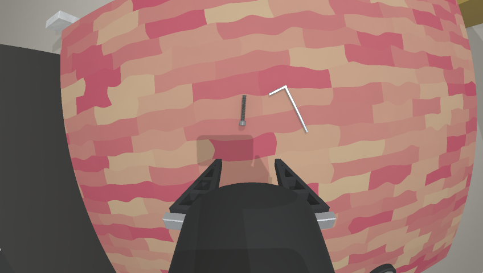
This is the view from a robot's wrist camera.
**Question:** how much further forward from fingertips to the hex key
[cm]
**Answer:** 13.5

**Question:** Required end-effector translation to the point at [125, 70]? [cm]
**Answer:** left by 19.6 / up by 6.5 / forward by 16.4

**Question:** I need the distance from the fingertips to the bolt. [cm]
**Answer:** 13.1

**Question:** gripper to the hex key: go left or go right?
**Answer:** right

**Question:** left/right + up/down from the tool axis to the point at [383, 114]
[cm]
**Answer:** right by 22.1 / up by 0.4

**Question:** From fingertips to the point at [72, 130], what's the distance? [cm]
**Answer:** 37.2

